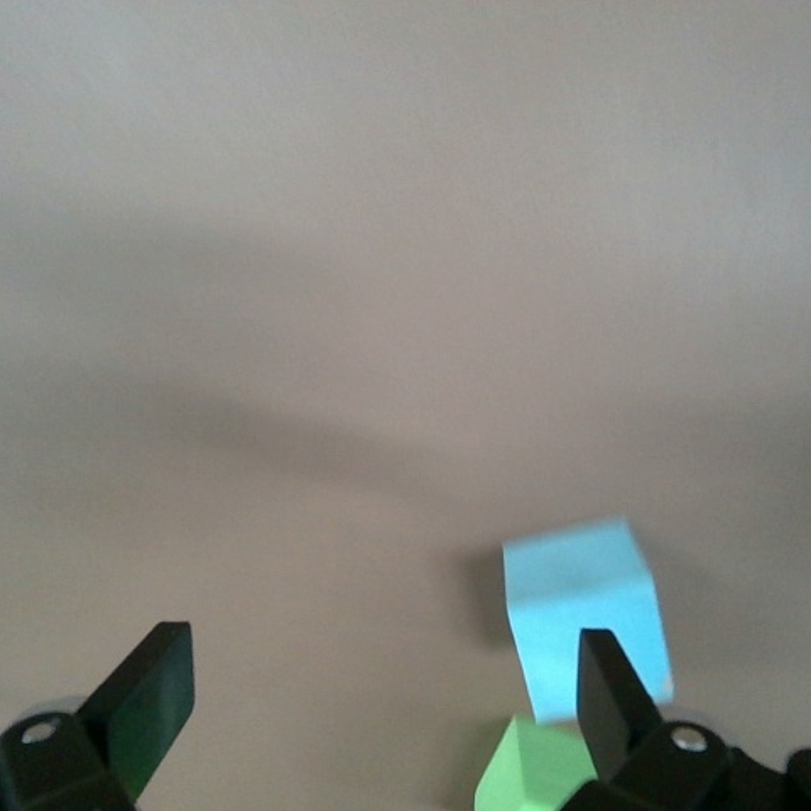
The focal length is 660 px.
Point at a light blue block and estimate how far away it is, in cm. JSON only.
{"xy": [575, 578], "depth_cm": 28.7}
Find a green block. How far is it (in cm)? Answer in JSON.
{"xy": [541, 764], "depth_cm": 32.0}
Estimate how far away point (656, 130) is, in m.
0.274
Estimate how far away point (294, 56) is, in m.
0.276
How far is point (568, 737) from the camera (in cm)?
34.9
